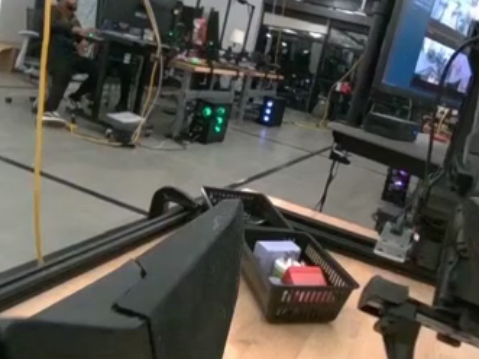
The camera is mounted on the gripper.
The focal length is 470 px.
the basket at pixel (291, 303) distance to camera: 20.1 inches
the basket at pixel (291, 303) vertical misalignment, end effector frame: 11.6 inches down
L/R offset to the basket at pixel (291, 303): 1.2 inches left
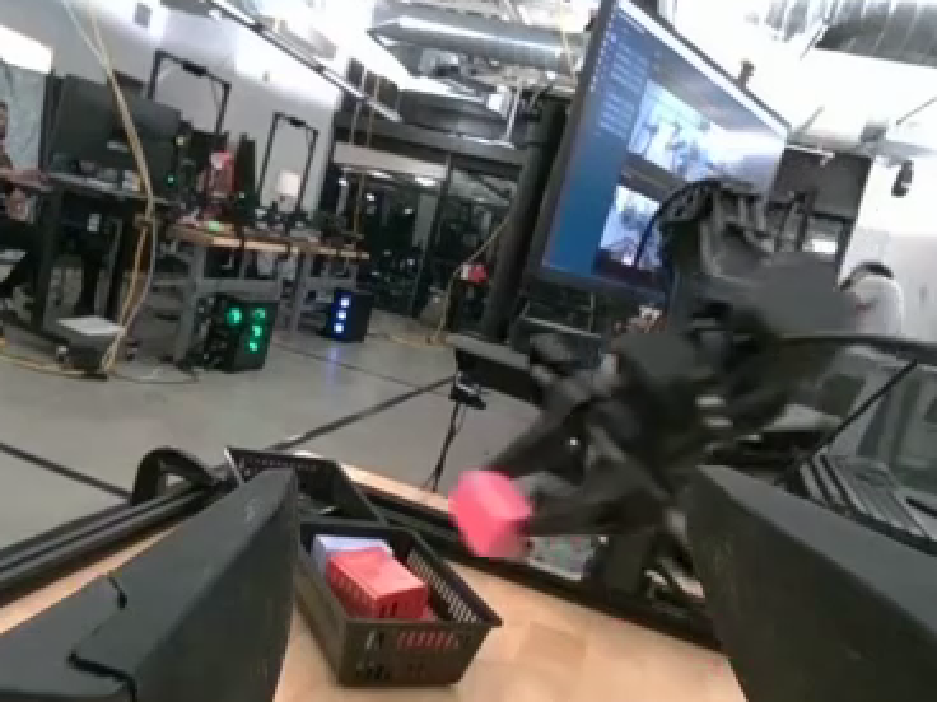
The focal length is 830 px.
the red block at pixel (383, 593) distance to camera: 20.8 inches
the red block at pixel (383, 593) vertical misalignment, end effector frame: 10.7 inches down
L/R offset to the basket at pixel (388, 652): 1.1 inches left
